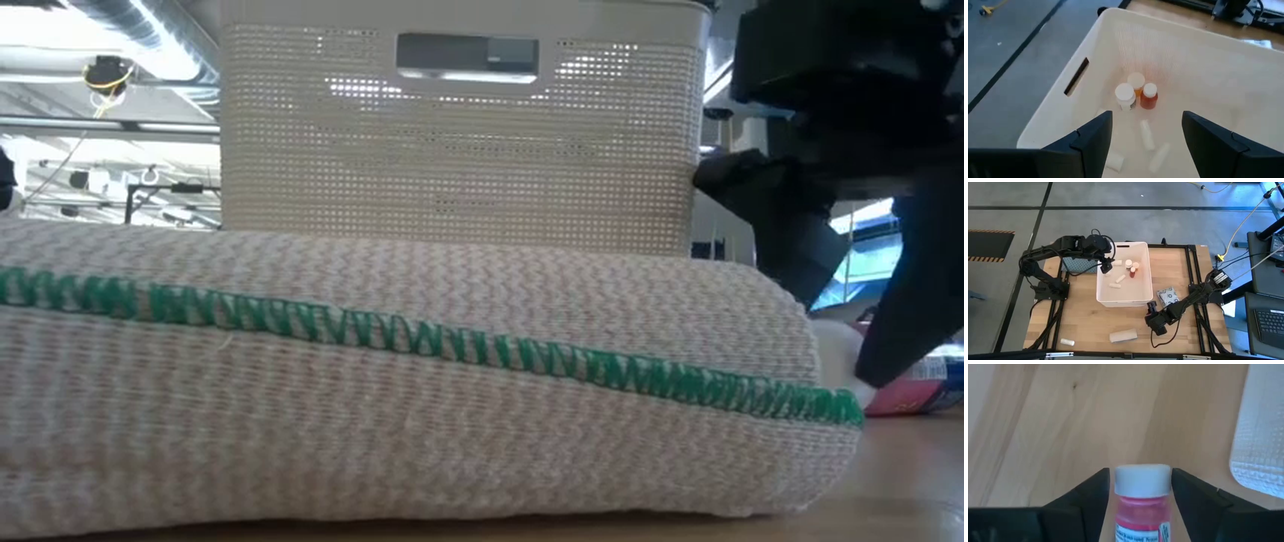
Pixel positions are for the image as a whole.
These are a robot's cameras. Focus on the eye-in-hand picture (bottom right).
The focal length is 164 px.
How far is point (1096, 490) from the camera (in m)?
0.078
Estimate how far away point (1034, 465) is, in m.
0.112
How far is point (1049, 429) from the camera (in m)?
0.115
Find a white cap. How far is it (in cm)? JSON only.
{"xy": [1143, 493], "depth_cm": 9.5}
